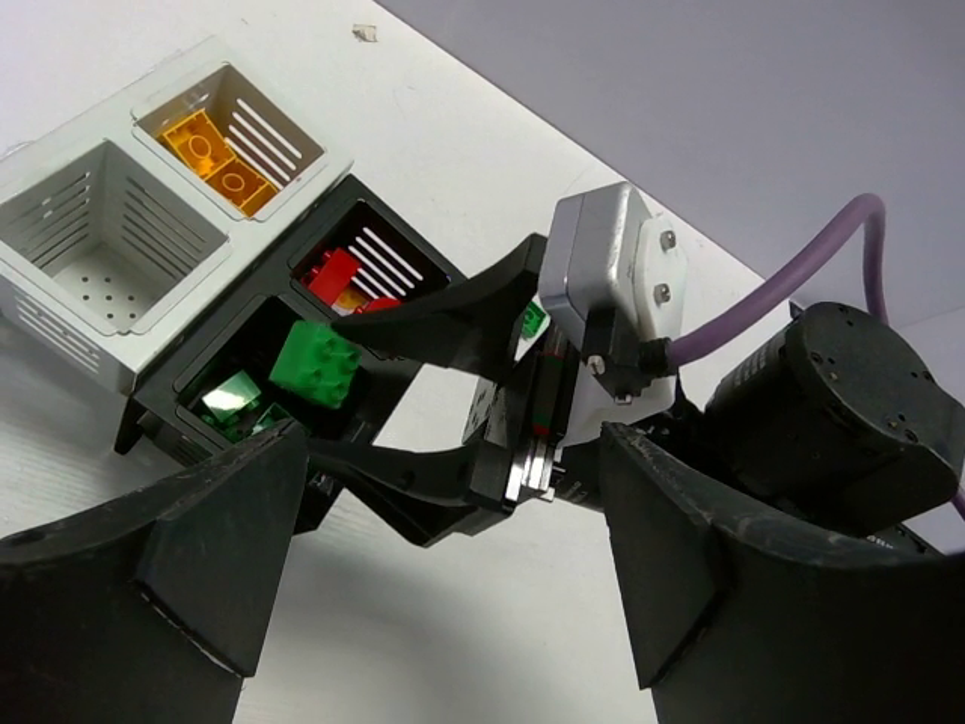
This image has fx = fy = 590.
Prompt: To set a sponge in the opposite half of the image from the small green lego at (317, 365), should the robot put it in the left or right half?
Response: Right.

Prompt: If you had to point to where the small green lego at (317, 365) is, would you point right or left of centre?
Response: Left.

Prompt: Going by the picture, should the black container at (238, 332) be shifted right or left to make it less off-centre?
Response: Right.

